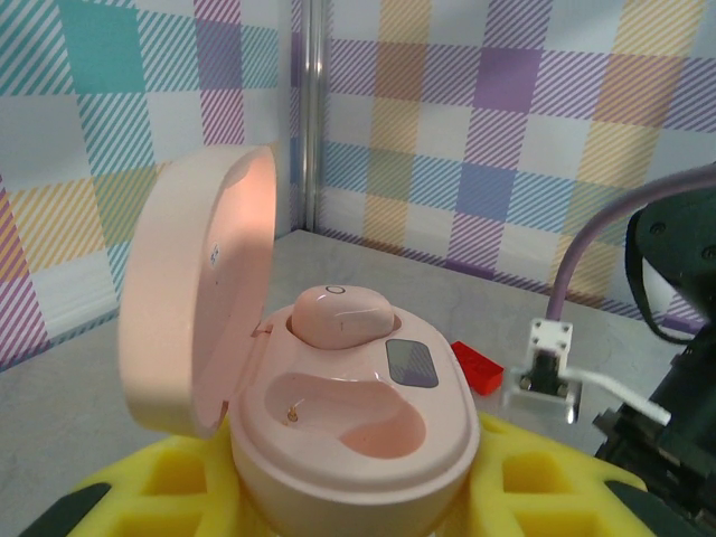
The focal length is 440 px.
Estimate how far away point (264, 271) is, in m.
0.099
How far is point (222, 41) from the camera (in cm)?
61.7
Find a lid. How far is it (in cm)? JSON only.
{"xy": [197, 274], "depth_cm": 4.8}
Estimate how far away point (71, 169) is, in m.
0.474
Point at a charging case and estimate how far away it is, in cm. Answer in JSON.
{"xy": [386, 413], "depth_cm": 6.9}
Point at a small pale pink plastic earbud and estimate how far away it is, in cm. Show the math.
Position in the image: (333, 318)
Edge pixels: (292, 317), (394, 317)
Size in the image = 394 - 292 = 102 px
Physical size: about 2.0 cm
Distance from the camera = focal length * physical size / size in the image = 440 * 2.0 / 102 = 8.6 cm
